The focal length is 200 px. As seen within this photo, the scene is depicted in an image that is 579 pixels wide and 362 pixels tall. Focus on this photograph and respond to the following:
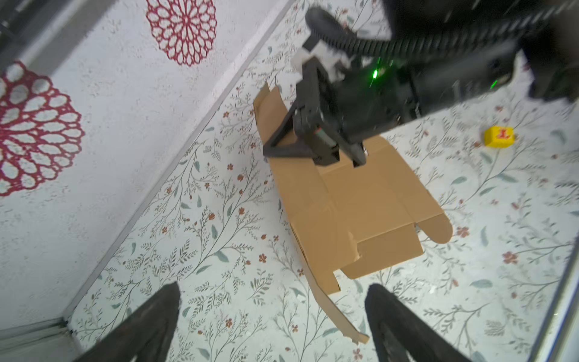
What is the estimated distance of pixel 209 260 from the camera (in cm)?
43.6

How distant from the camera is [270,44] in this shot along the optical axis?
1.860 ft

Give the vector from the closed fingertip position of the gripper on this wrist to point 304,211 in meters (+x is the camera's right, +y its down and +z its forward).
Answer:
(0.028, -0.021, 0.102)

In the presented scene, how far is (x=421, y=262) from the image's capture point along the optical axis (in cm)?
33.9

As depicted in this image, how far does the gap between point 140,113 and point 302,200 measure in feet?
1.402

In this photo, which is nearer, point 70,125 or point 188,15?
point 70,125

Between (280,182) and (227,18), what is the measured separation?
495 mm

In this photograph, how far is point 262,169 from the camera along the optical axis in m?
0.464

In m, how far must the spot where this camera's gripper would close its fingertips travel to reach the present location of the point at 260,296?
0.336

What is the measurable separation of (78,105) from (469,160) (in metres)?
0.697

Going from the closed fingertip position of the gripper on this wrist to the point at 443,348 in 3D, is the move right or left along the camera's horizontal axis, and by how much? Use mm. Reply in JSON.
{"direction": "right", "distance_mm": 48}

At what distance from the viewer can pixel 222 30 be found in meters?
0.510

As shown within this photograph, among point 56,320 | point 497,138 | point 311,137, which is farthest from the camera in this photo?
point 56,320

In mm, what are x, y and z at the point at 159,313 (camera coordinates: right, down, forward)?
(-45, 49, 78)

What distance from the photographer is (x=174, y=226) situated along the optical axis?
482 mm

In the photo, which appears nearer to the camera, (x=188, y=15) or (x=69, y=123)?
(x=69, y=123)

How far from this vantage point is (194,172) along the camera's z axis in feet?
1.675

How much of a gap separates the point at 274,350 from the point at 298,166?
330mm

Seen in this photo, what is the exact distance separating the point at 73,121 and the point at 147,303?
43.3 cm

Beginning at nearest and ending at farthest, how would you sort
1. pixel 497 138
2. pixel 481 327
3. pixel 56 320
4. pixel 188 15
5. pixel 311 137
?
pixel 311 137 < pixel 481 327 < pixel 497 138 < pixel 188 15 < pixel 56 320

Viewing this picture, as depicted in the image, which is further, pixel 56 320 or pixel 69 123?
pixel 56 320

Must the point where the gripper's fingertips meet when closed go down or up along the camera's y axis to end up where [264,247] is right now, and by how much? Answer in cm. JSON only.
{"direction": "down", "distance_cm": 8.1}

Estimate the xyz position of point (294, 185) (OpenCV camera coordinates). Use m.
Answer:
(0.019, 0.006, 0.209)

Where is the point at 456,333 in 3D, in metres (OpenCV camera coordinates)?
(0.271, 0.215, 0.302)

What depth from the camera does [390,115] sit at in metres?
0.151

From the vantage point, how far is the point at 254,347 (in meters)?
0.366

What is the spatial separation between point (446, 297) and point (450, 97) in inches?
13.01
